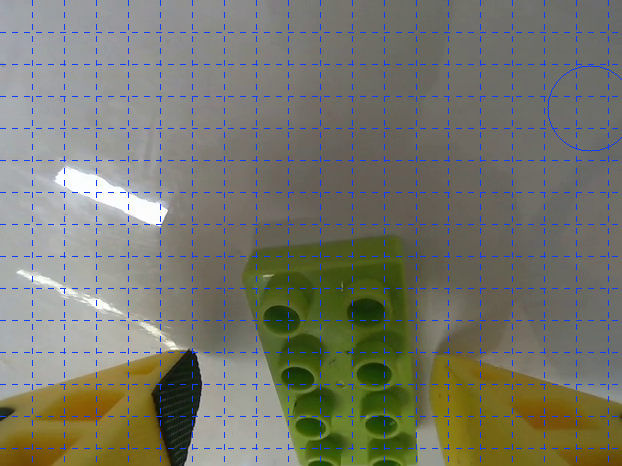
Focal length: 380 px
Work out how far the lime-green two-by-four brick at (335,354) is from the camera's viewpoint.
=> around 8 centimetres
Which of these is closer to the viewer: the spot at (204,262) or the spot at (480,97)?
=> the spot at (480,97)
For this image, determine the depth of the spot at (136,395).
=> around 7 centimetres
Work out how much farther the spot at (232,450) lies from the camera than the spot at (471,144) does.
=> around 5 centimetres
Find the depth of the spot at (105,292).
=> around 9 centimetres
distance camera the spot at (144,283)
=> around 9 centimetres
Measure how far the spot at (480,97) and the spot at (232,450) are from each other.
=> around 12 centimetres
